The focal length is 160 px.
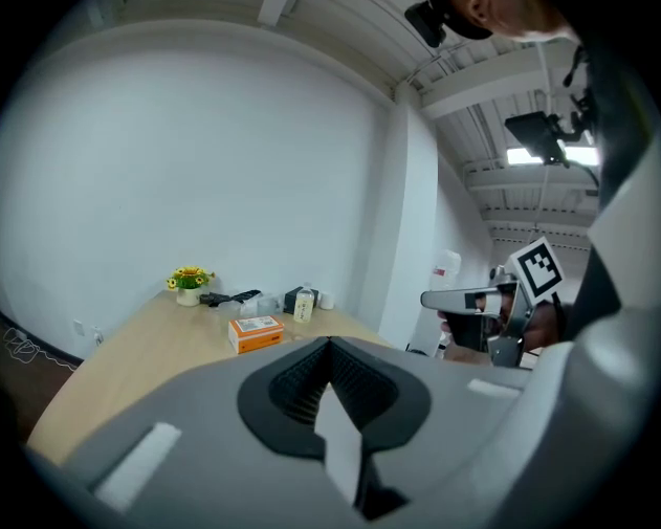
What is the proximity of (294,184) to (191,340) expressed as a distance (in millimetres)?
906

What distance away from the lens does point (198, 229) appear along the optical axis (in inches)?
25.81

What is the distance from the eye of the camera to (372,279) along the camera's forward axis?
1.211 m

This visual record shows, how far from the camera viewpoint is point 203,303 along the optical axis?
615mm

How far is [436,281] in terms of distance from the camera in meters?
1.446

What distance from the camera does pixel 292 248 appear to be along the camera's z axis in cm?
93.6

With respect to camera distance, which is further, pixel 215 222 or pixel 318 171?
pixel 318 171

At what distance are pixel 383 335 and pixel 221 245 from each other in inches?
49.66

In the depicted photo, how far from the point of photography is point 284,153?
80.4cm

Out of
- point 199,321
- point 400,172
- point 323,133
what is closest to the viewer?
point 199,321

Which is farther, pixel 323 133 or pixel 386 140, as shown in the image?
pixel 386 140

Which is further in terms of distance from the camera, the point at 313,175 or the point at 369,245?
the point at 369,245

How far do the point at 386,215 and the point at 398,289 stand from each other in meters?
0.582

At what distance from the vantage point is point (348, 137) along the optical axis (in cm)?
99.8

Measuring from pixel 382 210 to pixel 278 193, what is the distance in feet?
2.620

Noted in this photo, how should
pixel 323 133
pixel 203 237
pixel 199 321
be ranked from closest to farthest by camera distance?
pixel 199 321
pixel 203 237
pixel 323 133

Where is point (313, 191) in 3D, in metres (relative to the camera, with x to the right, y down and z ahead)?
(-0.106, -0.465, 0.942)

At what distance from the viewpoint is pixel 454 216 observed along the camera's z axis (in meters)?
2.040

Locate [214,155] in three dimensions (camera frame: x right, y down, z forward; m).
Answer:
(-0.610, -0.570, 0.615)

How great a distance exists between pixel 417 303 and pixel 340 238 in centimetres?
94.7

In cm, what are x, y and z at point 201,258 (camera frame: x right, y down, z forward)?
(-66.5, -3.0, 68.4)

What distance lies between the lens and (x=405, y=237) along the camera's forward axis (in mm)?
1099

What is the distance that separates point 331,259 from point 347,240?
18.5cm
